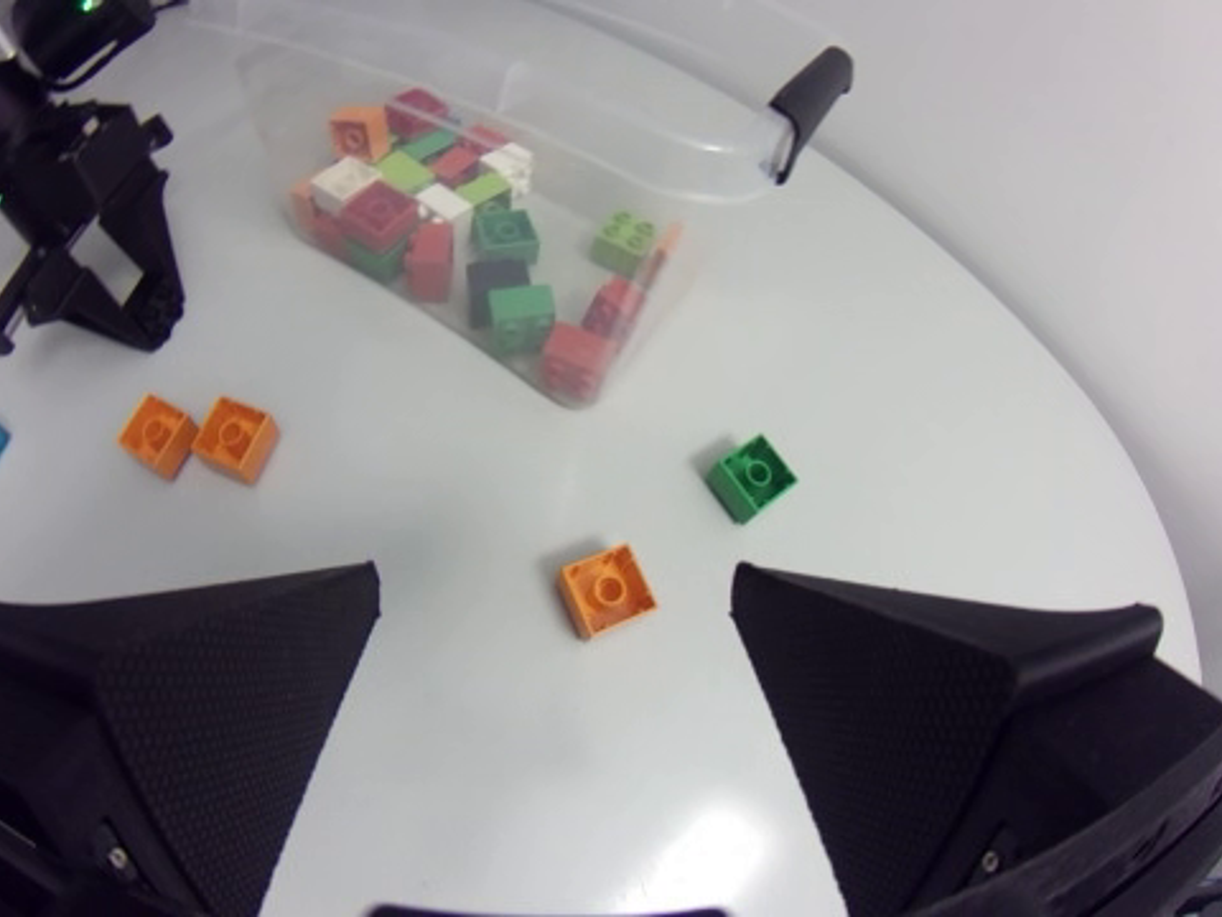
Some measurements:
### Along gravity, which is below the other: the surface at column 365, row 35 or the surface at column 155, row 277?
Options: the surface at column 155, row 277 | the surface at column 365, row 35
the surface at column 155, row 277

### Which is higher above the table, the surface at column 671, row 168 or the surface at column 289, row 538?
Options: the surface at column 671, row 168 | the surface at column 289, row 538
the surface at column 671, row 168

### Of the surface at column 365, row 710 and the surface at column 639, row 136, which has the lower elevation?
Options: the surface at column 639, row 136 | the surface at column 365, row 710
the surface at column 365, row 710

